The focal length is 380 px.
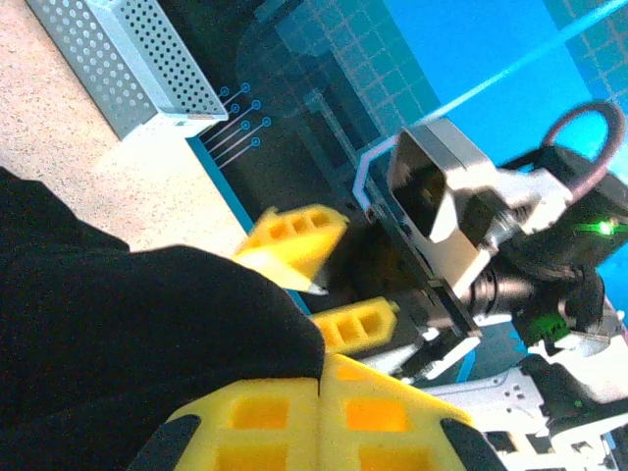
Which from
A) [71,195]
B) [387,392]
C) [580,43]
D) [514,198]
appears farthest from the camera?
[580,43]

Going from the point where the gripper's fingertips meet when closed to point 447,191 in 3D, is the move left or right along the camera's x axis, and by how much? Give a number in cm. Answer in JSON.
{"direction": "right", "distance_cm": 5.4}

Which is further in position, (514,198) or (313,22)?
(313,22)

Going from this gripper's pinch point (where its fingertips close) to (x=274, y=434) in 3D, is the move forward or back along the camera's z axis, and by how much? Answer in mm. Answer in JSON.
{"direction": "back", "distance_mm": 34}

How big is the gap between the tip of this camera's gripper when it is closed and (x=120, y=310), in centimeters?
5.7

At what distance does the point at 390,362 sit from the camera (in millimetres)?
162

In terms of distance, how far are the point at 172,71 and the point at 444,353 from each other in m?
0.69

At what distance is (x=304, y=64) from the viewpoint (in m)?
0.67

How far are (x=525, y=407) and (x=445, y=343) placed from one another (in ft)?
1.07

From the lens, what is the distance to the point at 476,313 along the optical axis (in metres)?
0.23

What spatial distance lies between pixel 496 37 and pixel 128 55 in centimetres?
60.8

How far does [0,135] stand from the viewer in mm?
385

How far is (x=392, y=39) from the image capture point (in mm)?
624

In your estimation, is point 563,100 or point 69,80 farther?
point 563,100

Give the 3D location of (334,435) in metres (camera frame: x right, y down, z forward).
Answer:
(0.003, 0.031, 0.059)

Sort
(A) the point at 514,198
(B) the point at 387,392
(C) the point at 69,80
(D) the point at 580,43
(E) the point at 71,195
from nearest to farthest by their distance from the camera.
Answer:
(B) the point at 387,392, (A) the point at 514,198, (E) the point at 71,195, (C) the point at 69,80, (D) the point at 580,43

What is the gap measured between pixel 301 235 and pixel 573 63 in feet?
1.99

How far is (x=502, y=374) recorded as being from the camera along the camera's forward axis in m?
0.45

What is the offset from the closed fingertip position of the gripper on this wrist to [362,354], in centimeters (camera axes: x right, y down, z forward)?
(1.8, 1.4, 6.2)

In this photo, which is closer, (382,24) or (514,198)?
(514,198)

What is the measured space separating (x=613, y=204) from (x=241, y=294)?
200 mm

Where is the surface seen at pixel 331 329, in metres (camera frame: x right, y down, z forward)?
(0.007, 0.040, 0.161)

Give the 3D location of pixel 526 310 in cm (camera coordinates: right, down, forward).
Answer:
(14.4, 5.1, 25.7)

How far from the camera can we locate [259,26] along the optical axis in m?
0.67

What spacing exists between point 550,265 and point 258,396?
8.19 inches

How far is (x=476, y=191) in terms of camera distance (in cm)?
15.9

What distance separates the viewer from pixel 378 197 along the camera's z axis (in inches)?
27.48
